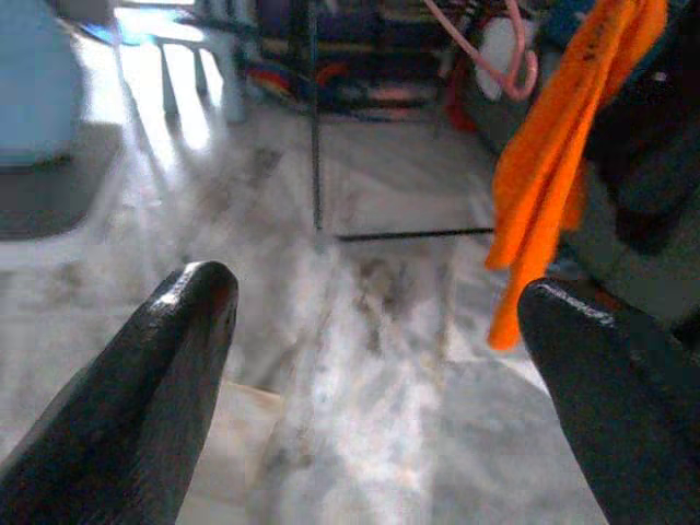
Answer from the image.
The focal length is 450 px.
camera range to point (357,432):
83.9 cm
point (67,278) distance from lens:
102.6 cm
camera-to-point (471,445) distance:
84.3 cm
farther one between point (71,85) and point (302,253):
point (302,253)
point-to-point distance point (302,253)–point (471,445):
61.1 cm
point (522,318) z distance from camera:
10.1 cm
